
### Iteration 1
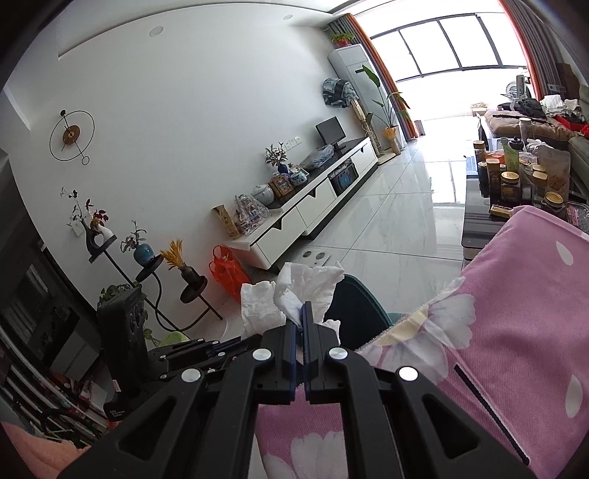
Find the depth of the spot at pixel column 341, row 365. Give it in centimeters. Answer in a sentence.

Looking through the camera, the spot at pixel column 341, row 365 is about 7.3 cm away.

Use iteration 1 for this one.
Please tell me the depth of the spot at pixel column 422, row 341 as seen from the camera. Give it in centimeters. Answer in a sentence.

The depth at the spot at pixel column 422, row 341 is 16.2 cm.

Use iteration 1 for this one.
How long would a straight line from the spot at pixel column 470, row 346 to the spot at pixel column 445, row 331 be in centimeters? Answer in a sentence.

Between the spot at pixel column 470, row 346 and the spot at pixel column 445, row 331, the distance is 2.8 cm.


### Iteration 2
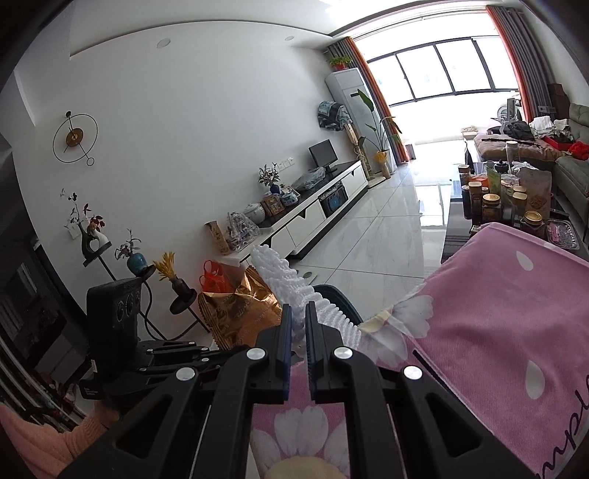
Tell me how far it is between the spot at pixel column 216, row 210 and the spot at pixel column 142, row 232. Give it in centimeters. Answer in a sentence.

The distance of the spot at pixel column 216, row 210 from the spot at pixel column 142, row 232 is about 63.5 cm.

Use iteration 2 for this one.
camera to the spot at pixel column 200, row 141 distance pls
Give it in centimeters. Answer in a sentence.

Measured from the camera, the spot at pixel column 200, row 141 is 160.6 cm away.

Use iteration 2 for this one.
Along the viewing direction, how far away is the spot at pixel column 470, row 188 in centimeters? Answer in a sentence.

From the look of it, the spot at pixel column 470, row 188 is 72.7 cm from the camera.

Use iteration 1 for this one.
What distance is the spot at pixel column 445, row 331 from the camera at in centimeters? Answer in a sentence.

The spot at pixel column 445, row 331 has a depth from the camera of 15.3 cm.

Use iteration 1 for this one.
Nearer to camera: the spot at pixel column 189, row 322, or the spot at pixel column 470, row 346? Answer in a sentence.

Measured from the camera, the closer of the spot at pixel column 189, row 322 and the spot at pixel column 470, row 346 is the spot at pixel column 470, row 346.

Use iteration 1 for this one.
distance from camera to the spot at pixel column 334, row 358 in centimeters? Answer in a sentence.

Seen from the camera, the spot at pixel column 334, row 358 lies at a depth of 7.6 cm.

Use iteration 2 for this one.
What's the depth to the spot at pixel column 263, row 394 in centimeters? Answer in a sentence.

From the look of it, the spot at pixel column 263, row 394 is 6.4 cm from the camera.

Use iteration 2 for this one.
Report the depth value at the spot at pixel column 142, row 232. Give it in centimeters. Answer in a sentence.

Along the camera's viewing axis, the spot at pixel column 142, row 232 is 135.8 cm out.

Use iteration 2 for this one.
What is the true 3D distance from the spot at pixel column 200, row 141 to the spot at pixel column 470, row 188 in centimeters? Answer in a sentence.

The straight-line distance between the spot at pixel column 200, row 141 and the spot at pixel column 470, row 188 is 190.6 cm.

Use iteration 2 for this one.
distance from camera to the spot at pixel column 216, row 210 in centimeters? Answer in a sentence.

The range from the camera to the spot at pixel column 216, row 210 is 175.4 cm.

